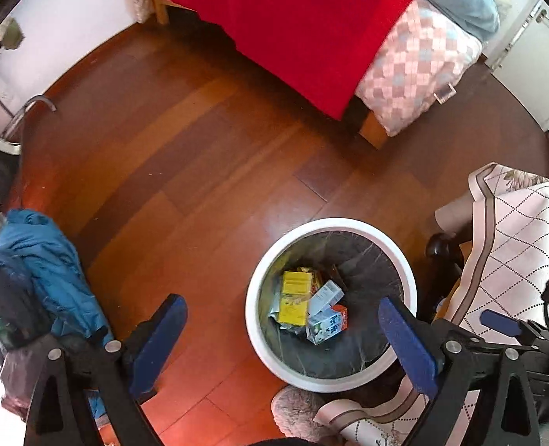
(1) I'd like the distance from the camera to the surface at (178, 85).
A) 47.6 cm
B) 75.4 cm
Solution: B)
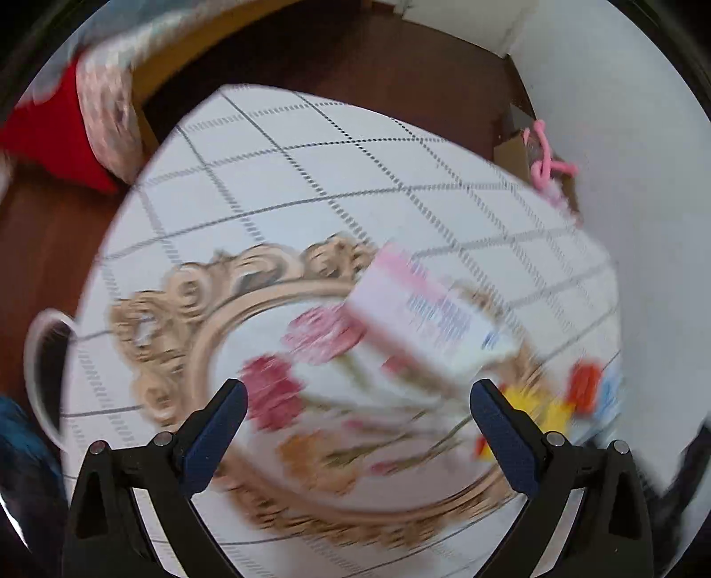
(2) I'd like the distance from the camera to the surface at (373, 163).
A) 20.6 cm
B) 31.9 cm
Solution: A)
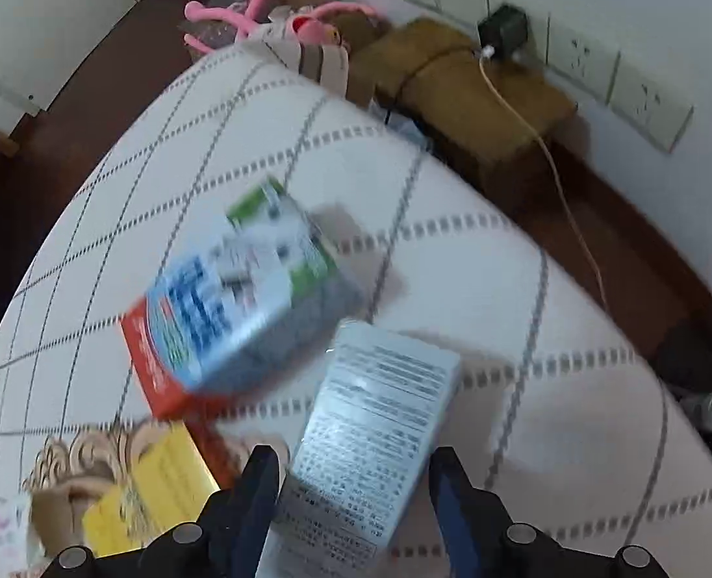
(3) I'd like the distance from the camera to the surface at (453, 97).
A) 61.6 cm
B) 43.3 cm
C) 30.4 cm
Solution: B)
